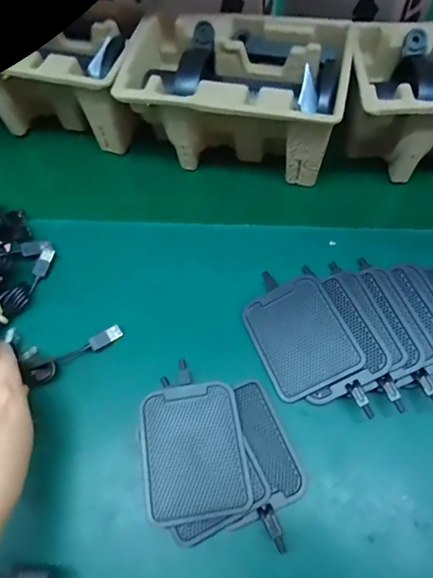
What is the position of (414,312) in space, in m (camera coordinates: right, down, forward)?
(0.171, 0.020, 0.362)

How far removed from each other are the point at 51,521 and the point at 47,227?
11.28 inches

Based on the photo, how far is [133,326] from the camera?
40.3cm

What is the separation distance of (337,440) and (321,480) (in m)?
0.04

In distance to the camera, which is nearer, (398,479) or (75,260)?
(398,479)

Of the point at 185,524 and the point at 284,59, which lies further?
the point at 284,59

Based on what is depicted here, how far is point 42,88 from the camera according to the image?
1.582ft

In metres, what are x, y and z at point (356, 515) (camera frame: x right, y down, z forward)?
(0.106, 0.171, 0.317)

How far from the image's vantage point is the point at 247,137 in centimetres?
46.7

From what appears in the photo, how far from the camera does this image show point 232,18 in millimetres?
460

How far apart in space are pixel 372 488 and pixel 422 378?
0.10 metres

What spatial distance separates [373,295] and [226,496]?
0.683 ft

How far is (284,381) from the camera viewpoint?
14.20 inches

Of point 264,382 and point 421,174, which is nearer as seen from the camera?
point 264,382

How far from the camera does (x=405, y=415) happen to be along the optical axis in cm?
34.7

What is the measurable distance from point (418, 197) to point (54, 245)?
0.41 metres

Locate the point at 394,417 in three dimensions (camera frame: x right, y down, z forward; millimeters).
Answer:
(148, 106, 347)

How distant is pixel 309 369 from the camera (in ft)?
1.18

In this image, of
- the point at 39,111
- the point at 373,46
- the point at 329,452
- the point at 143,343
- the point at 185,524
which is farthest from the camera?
the point at 39,111

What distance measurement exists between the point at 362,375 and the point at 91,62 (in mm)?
419

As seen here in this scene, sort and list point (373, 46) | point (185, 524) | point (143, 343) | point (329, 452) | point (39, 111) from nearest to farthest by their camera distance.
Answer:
point (185, 524) < point (329, 452) < point (143, 343) < point (373, 46) < point (39, 111)

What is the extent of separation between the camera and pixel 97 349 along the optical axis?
382mm

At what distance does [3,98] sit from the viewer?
19.19 inches
